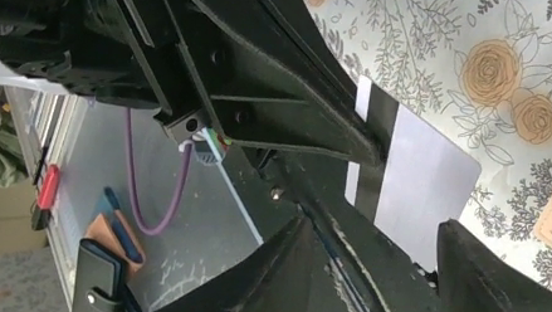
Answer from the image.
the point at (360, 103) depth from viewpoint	0.20 m
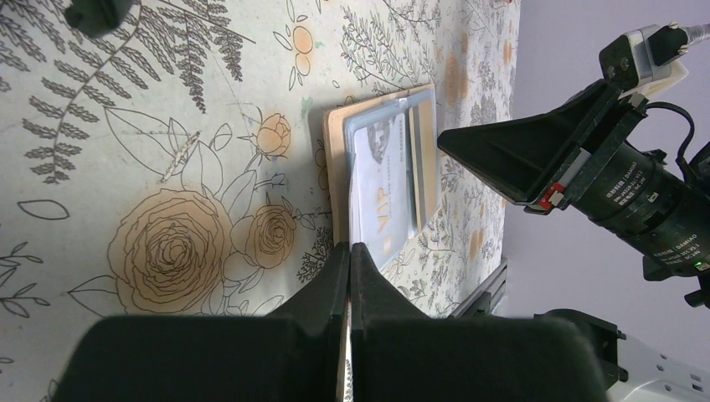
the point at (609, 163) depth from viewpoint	0.24 m
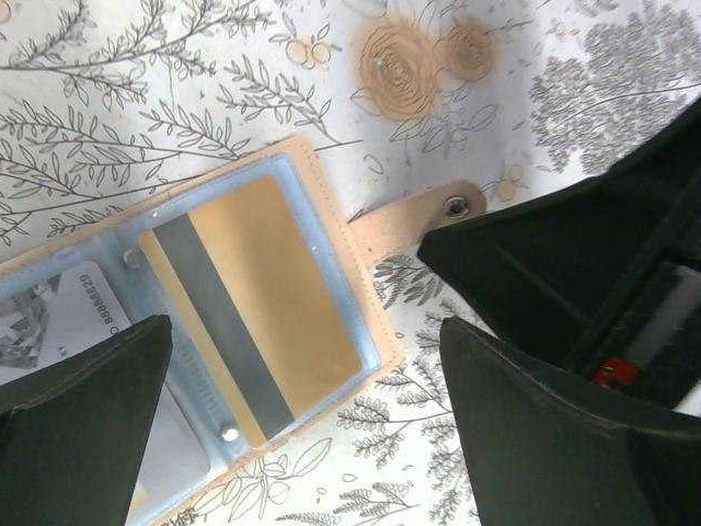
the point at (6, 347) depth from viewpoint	0.13 m
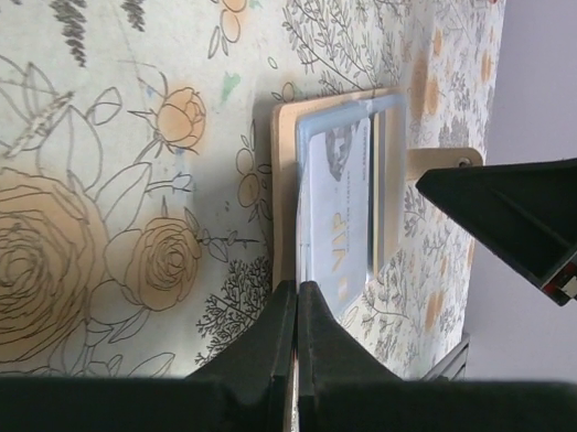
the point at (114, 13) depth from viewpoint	0.11 m
